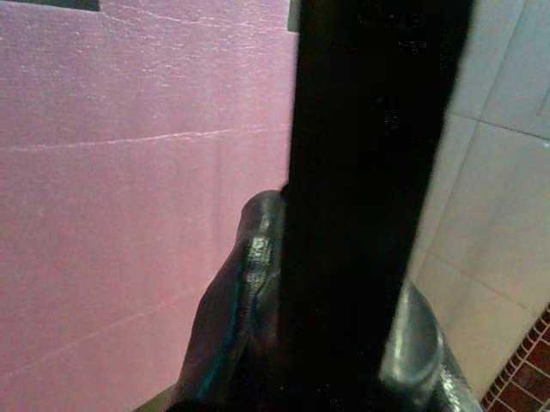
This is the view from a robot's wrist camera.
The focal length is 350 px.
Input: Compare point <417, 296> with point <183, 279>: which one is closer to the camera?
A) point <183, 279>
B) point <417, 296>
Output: B
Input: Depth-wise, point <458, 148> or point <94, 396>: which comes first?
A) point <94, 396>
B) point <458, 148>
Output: A
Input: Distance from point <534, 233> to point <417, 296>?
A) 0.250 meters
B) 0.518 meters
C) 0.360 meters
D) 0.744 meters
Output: B
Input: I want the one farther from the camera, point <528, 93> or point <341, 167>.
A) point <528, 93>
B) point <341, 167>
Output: A
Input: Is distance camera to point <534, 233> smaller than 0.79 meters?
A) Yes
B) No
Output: A
